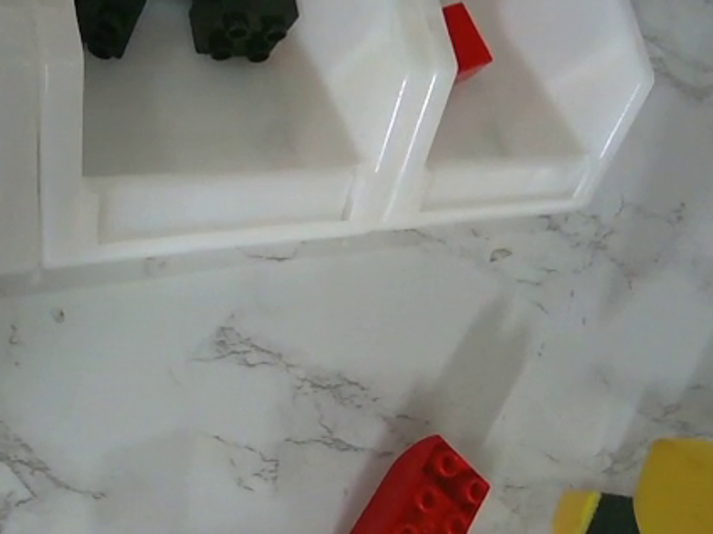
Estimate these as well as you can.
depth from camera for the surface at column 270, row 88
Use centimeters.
28cm
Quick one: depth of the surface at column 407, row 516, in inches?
9in
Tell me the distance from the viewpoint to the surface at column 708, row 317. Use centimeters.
40cm
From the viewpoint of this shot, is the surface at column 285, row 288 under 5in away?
Nope
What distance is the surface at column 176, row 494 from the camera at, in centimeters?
22cm
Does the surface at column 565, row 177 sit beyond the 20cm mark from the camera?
Yep
